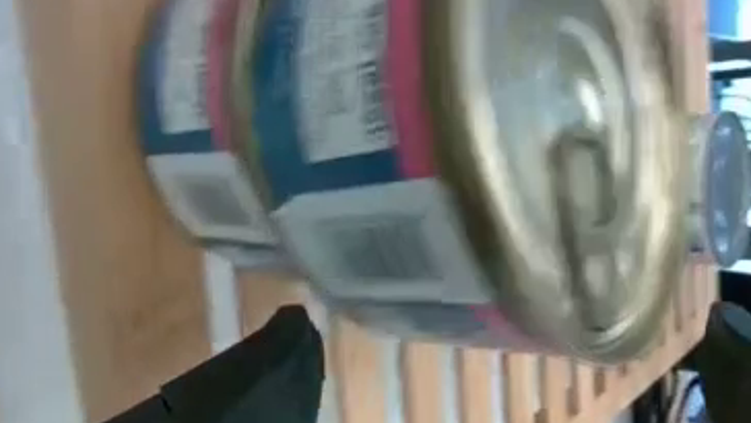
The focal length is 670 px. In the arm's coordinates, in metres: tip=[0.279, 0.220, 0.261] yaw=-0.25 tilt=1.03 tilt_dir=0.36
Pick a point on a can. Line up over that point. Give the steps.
Can: pixel (467, 139)
Where the gripper would land: (509, 341)
Error right in the image ≈ -0.025 m
Error up in the image ≈ 0.027 m
Image right, in the arm's axes = (cos(yaw), sin(yaw)) = (cos(-0.25), sin(-0.25)) = (0.969, -0.247)
Image up, in the arm's axes = (-sin(yaw), cos(yaw)) = (0.247, 0.969)
Move = error right * image right + error up * image up = -0.025 * (0.969, -0.247) + 0.027 * (0.247, 0.969) = (-0.018, 0.032) m
New position = tip + move = (0.279, 0.220) + (-0.018, 0.032) = (0.261, 0.252) m
Length of the move = sqrt((-0.018)^2 + 0.032^2) = 0.037 m
Lined up before moving (within 0.02 m)? 0.037 >= 0.02, so no
